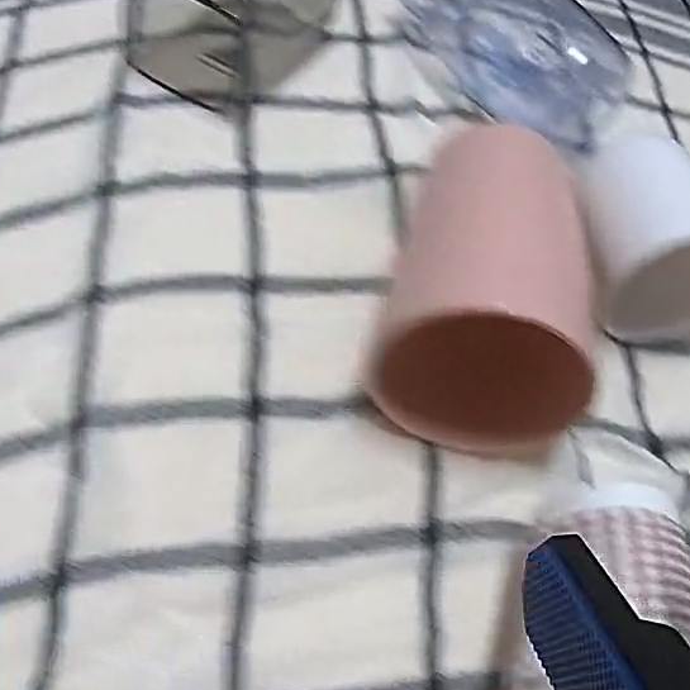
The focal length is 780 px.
If this photo were rotated 180 degrees, which side of the white cup seen at <667, 247> would the pink cup seen at <456, 350> be on: right or left?
right
If the photo is flipped horizontally, on which side of the white cup seen at <667, 247> would the pink cup seen at <456, 350> appear: right or left?
right
